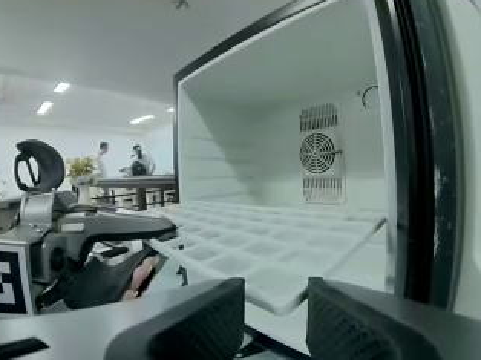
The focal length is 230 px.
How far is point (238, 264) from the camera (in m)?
0.134
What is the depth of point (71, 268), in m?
0.142
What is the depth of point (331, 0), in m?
0.213
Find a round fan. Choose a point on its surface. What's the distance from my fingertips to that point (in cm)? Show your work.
Where the fingertips would meet: at (262, 273), depth ≈ 10.7 cm
Round fan: at (316, 153), depth ≈ 45.8 cm
Ahead = object depth − fingertip depth = 45.8 − 10.7 = 35.1 cm
Right of the fingertips ≈ 8.7 cm
Down from the fingertips ≈ -7.4 cm
Distance = √(ahead² + right² + down²) = √(35.1² + 8.7² + (-7.4)²) = 36.9 cm
